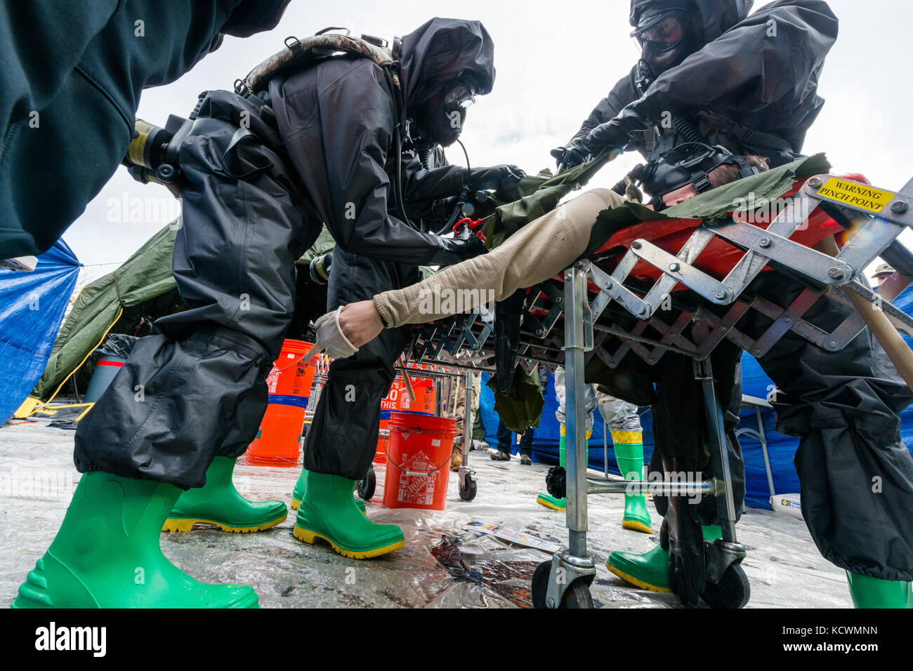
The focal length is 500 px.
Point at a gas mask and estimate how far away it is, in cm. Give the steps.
Position in the image: (666, 38)
Edges: (650, 73), (680, 8)
Size in pixels = √((680 - 650)² + (73 - 8)²) = 72 px
True size ≈ 20.7 cm
Depth = focal length · true size / size in pixels = 500 · 20.7 / 72 = 143.8 cm
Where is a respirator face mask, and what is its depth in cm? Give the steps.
Position in the image: (446, 113)
Edges: (429, 139), (465, 82)
Size in pixels = √((465 - 429)² + (139 - 82)²) = 67 px
True size ≈ 19.4 cm
Depth = focal length · true size / size in pixels = 500 · 19.4 / 67 = 144.8 cm
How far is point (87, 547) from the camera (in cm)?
84.3
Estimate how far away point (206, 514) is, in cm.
137.7
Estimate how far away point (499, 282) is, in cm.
96.4
